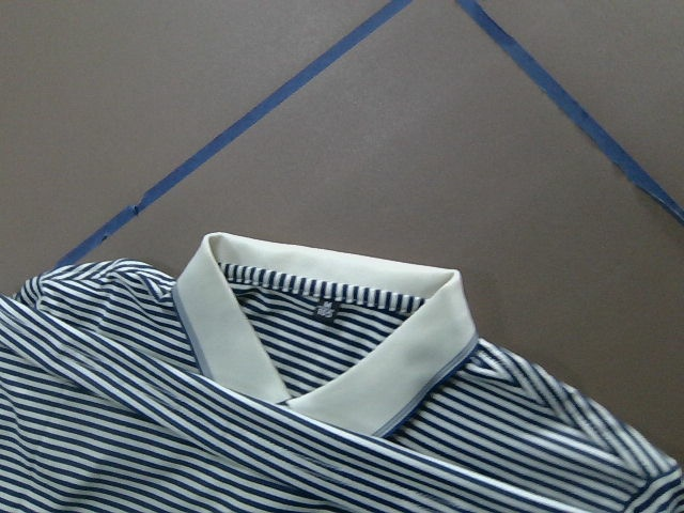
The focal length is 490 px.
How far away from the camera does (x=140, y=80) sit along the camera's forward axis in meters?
0.37

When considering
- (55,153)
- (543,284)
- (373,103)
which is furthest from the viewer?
(55,153)

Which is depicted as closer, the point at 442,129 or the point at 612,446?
the point at 612,446

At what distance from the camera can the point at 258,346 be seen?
0.30 metres

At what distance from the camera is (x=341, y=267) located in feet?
1.00

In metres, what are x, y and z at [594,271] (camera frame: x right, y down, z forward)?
(0.146, 0.010, 0.287)

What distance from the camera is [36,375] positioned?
12.43 inches

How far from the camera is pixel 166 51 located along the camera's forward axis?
1.218 feet

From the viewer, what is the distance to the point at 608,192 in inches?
11.56

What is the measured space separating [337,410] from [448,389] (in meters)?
0.06

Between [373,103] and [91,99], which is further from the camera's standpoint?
[91,99]

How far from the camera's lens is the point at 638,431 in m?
0.27

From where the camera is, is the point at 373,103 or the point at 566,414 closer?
the point at 566,414

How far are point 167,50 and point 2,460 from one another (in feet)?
0.99

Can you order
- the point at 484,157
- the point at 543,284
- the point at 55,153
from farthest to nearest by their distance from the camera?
the point at 55,153, the point at 484,157, the point at 543,284

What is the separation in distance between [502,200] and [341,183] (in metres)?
0.10

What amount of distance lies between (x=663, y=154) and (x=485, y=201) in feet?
0.35

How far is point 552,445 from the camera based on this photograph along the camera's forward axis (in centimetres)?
26.1

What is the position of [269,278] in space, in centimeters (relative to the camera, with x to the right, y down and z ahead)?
(-4.6, 1.5, 31.2)

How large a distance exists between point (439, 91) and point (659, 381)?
21.6 cm

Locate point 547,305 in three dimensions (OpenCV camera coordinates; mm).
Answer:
(119, 29, 288)

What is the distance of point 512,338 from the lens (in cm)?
28.8

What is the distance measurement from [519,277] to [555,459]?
0.10m
